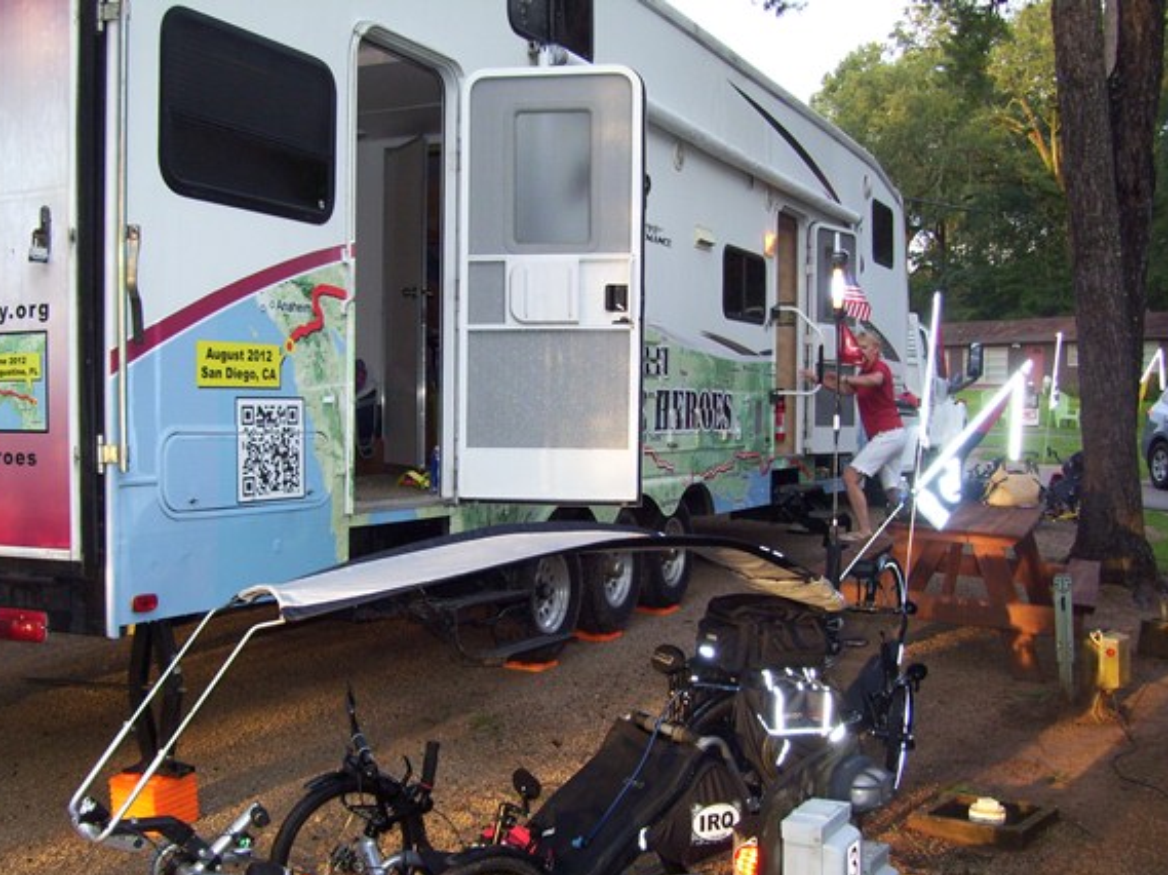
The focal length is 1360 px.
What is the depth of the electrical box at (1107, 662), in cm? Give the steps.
Edge pixels: (1107, 630), (1107, 693)
Physical span ≈ 31.3 cm
Span in the image = 693 - 630 = 63 px
Distance = focal length × physical span / span in the image = 1360 × 31.3 / 63 = 675.7 cm
